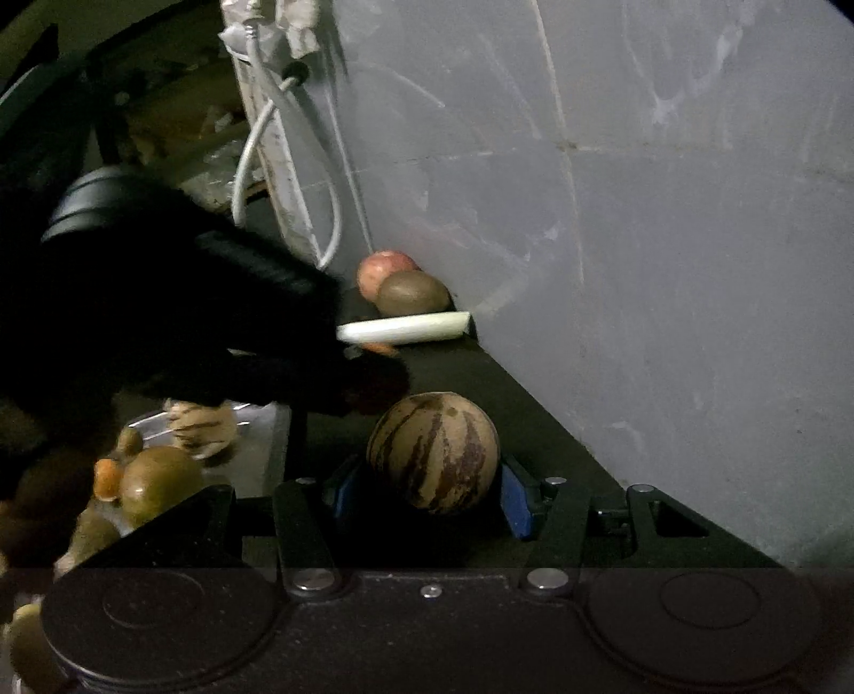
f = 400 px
Teleop here, how wide is the striped fruit seen at 434,447 so I can set the jaws? (in centimetres) Tell me briefly. -> Width-wise, the striped fruit seen at 434,447 comes in at 4.4 centimetres.
